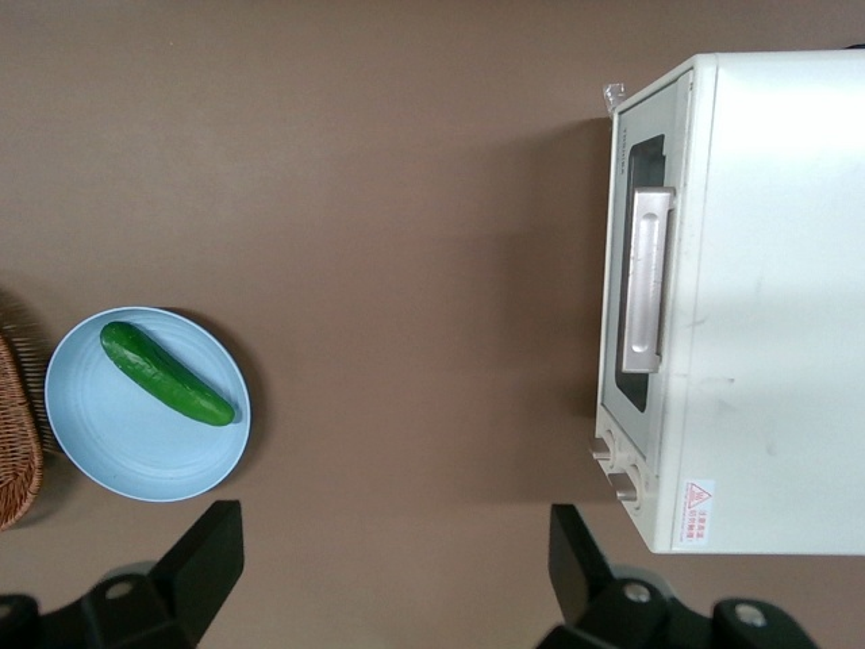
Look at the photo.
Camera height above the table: 563 millimeters.
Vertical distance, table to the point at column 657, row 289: 193 millimeters.
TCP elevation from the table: 422 millimeters.
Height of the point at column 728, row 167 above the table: 213 millimeters.
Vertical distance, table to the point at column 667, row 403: 206 millimeters.
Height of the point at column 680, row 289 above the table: 208 millimeters.
